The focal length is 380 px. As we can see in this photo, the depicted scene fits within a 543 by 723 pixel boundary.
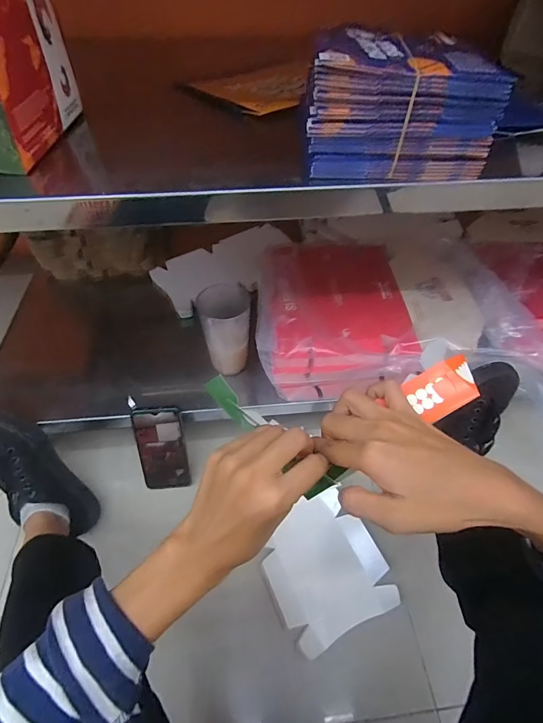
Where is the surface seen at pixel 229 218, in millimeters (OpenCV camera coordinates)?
(-62, -212, 564)

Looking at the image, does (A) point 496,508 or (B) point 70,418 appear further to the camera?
(B) point 70,418

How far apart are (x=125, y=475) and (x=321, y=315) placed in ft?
1.444

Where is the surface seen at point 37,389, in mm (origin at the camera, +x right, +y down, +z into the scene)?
(-393, 47, 638)

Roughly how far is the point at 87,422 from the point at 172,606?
1.636 ft

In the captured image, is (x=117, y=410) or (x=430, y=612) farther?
(x=117, y=410)

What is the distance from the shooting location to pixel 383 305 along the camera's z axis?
26.03 inches

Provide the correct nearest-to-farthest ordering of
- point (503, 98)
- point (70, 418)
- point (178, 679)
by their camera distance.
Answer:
point (503, 98) < point (178, 679) < point (70, 418)

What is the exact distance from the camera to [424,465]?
226mm

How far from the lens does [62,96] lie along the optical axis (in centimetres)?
40.5

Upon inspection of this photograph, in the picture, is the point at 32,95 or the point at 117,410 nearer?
the point at 32,95

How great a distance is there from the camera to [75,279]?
2.706 feet

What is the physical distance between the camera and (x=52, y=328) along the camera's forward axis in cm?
74.8

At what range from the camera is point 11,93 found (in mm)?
319

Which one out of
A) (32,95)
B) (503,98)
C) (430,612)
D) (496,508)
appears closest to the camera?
(496,508)

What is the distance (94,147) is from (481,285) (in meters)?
0.628

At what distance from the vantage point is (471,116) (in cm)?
32.3

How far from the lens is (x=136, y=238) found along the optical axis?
76.2 cm

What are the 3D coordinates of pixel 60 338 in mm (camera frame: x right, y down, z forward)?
(-408, -45, 735)

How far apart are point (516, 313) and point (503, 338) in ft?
0.142

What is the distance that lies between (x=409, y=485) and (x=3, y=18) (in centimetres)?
46.2

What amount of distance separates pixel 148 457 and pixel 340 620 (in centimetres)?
38.1

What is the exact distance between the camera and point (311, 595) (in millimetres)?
561
